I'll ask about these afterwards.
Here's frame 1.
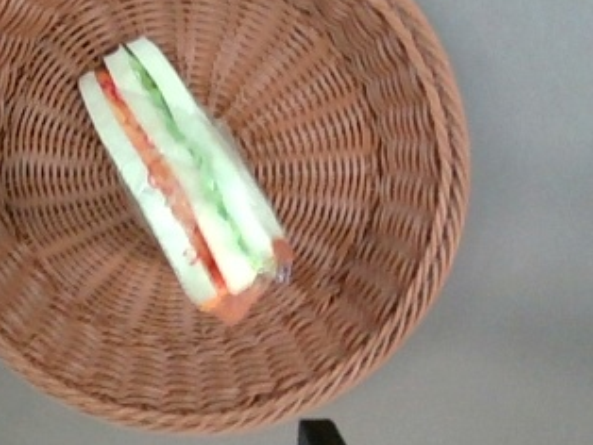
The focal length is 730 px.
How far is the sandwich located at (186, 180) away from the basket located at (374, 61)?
12.7 cm
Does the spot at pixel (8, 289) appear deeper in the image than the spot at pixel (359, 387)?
no
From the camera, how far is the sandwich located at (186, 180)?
33.5 cm
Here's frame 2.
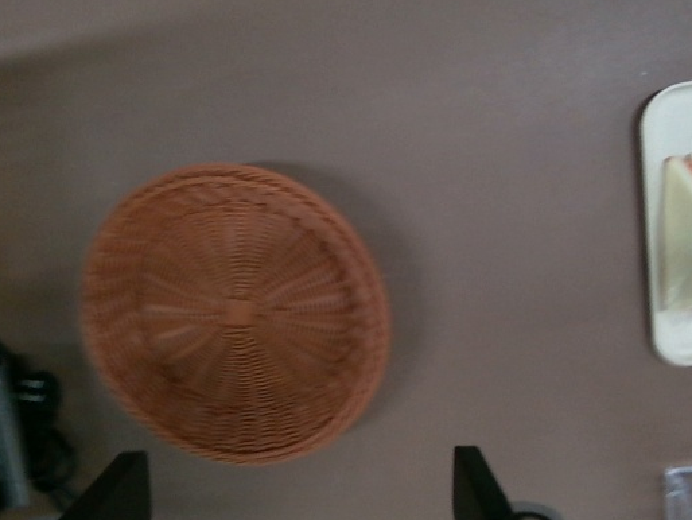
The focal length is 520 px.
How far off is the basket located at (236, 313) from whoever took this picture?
53.3 cm
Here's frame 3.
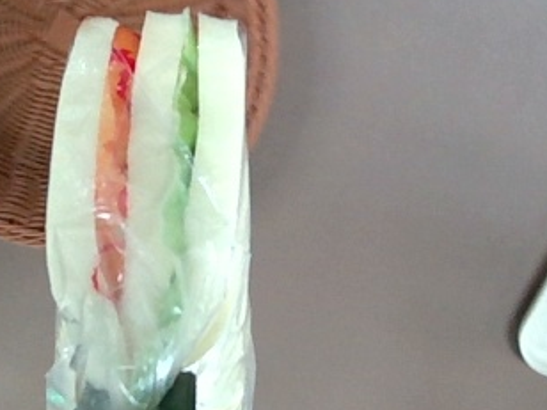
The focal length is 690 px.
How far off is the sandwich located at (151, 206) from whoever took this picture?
13.9 cm
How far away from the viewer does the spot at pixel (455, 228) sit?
53.5 cm
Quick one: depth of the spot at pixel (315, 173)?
52.2 cm
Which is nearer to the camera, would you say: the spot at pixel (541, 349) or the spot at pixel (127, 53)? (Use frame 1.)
the spot at pixel (127, 53)
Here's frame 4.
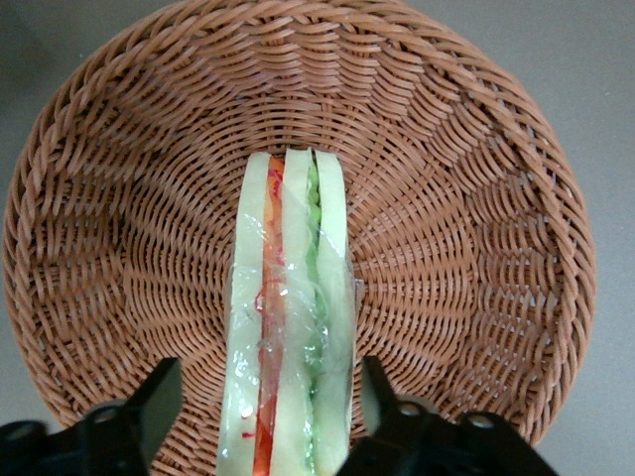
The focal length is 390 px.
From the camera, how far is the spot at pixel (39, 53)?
22.9 cm
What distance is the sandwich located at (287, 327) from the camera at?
14.5 cm
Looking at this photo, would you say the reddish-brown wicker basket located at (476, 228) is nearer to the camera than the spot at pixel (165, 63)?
no
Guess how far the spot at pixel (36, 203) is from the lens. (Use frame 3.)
50.0 cm
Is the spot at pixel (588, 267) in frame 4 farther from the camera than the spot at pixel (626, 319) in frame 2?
no
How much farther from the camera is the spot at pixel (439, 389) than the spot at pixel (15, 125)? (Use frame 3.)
9.0 cm
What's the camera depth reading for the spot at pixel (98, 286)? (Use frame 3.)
13.7 cm
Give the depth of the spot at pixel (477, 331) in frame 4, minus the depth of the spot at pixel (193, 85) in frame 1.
-17.3 cm
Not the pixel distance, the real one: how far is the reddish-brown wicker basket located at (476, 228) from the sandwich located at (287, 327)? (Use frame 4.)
13.1 cm
